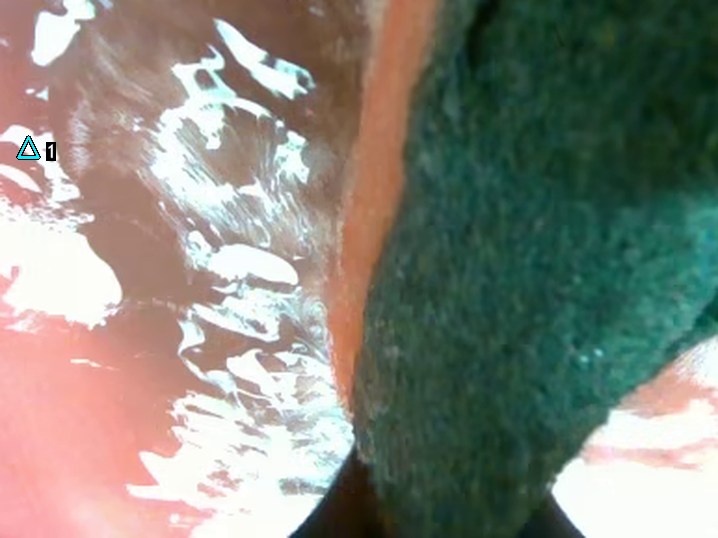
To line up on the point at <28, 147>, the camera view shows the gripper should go up.
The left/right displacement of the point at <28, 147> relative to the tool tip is 4.9 cm left.
